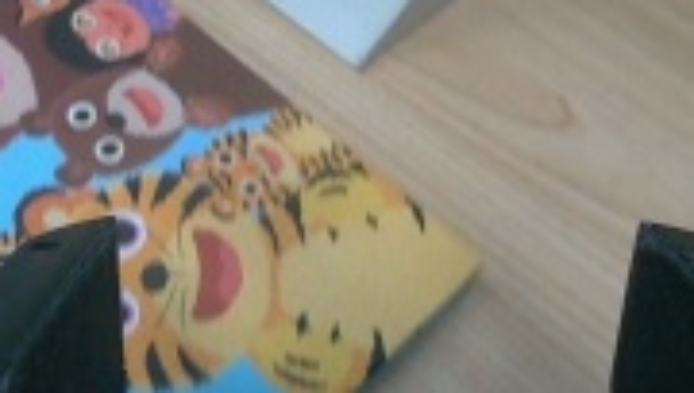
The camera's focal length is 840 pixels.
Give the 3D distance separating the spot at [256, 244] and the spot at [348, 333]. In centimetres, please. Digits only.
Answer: 2.3
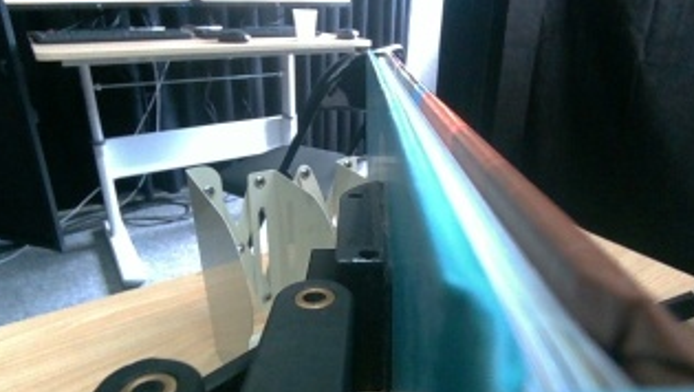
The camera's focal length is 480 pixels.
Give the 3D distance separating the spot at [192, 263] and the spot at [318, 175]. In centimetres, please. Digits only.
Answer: 70.7
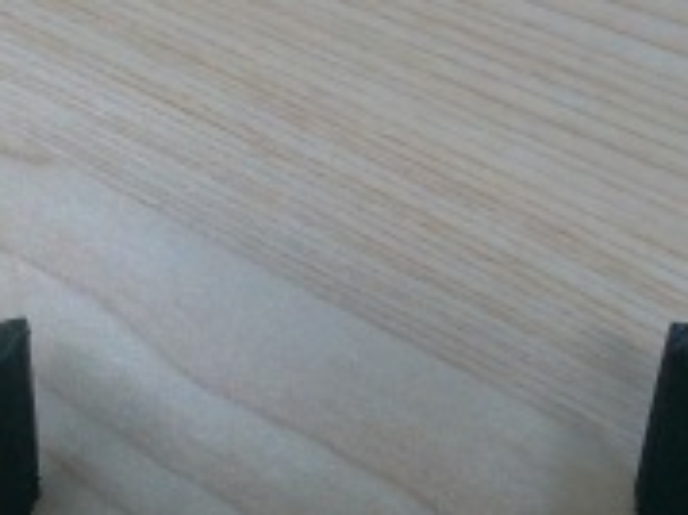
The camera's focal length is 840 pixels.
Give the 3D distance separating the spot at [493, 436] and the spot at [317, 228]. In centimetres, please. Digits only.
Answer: 3.9
